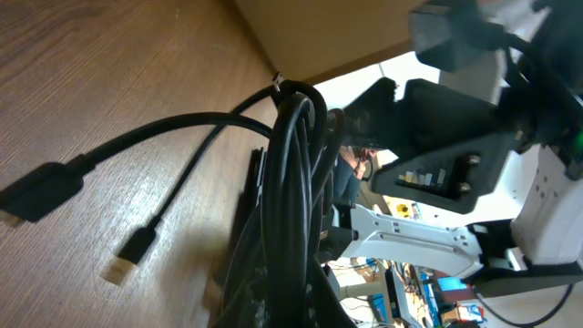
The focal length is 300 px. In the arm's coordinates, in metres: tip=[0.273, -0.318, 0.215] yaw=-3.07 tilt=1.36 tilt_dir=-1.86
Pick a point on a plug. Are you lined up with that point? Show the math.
Plug: at (134, 250)
Going straight down, the gripper lands: left of the picture
Gap right in the picture ≈ 0.083 m
Gap up in the picture ≈ 0.089 m
Picture right, in the arm's axes = (cos(yaw), sin(yaw)) = (cos(-3.07), sin(-3.07)) = (-0.997, -0.072)
Picture up, in the arm's axes = (-sin(yaw), cos(yaw)) = (0.072, -0.997)
Move = gap right × picture right + gap up × picture up = 0.083 × (-0.997, -0.072) + 0.089 × (0.072, -0.997) = (-0.076, -0.095) m
New position = tip + move = (0.273, -0.318) + (-0.076, -0.095) = (0.197, -0.413) m
Length of the move = √((-0.076)² + (-0.095)²) = 0.122 m
Lined up (within 0.02 m)? 0.122 ≥ 0.02, so no
